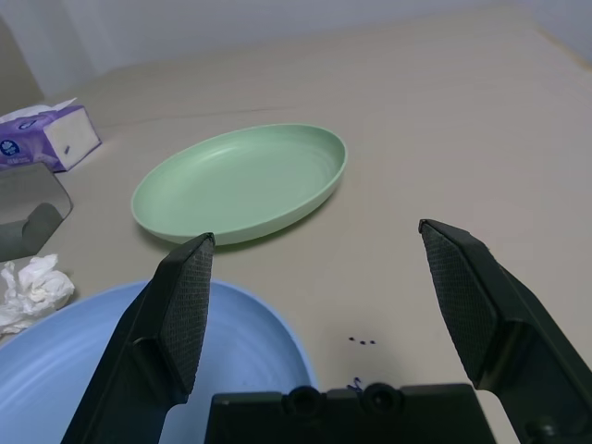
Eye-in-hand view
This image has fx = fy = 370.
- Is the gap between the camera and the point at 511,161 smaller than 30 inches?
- Yes
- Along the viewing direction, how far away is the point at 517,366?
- 3.1 inches
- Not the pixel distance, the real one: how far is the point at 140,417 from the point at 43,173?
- 14.3 inches
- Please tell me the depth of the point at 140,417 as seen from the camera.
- 3.1 inches
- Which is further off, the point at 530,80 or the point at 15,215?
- The point at 530,80
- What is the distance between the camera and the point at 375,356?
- 7.2 inches
